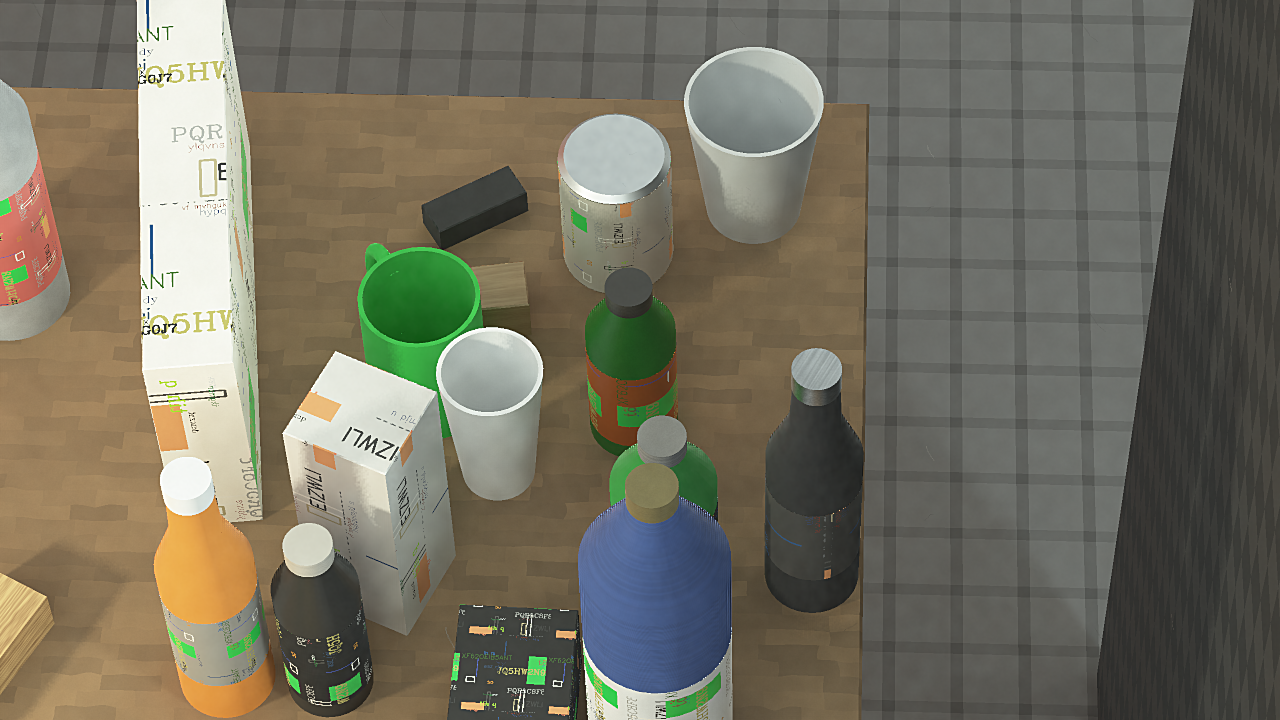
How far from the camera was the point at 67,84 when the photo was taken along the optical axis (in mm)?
3811

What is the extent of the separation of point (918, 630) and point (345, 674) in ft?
3.524

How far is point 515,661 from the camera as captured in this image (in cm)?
244.5

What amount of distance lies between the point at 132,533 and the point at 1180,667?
70.0 cm

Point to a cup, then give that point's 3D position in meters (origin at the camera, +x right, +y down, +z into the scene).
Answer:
[493, 408], at (-0.095, 0.031, 2.584)

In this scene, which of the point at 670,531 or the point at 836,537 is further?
the point at 836,537

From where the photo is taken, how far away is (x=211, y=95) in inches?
100.42

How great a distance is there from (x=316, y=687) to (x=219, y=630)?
0.284 feet

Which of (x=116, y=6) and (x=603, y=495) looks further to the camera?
(x=116, y=6)

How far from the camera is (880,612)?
136.30 inches

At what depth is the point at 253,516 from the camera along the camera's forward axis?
2579 mm

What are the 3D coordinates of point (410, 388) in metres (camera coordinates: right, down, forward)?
(-0.138, 0.017, 2.410)

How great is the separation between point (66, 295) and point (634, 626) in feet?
1.945

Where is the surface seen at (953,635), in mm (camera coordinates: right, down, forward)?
(270, 237, 3447)

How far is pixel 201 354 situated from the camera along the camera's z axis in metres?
2.438

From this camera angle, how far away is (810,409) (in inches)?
93.38

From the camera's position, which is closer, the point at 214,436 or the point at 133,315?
the point at 214,436

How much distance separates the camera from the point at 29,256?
8.546 ft

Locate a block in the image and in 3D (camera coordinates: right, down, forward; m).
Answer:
(504, 296), at (-0.089, -0.042, 2.635)
